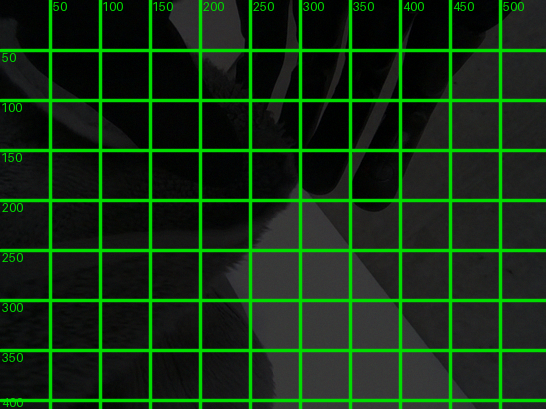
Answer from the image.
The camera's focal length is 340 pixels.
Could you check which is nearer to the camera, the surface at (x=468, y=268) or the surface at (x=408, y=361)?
The surface at (x=408, y=361).
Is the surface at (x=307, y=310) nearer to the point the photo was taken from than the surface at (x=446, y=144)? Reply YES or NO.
YES.
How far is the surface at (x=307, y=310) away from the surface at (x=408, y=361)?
19.1 centimeters.
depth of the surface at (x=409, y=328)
53.2 centimeters.
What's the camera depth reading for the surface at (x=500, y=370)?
47.9 centimeters.
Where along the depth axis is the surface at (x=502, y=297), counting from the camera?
48.7 centimeters.
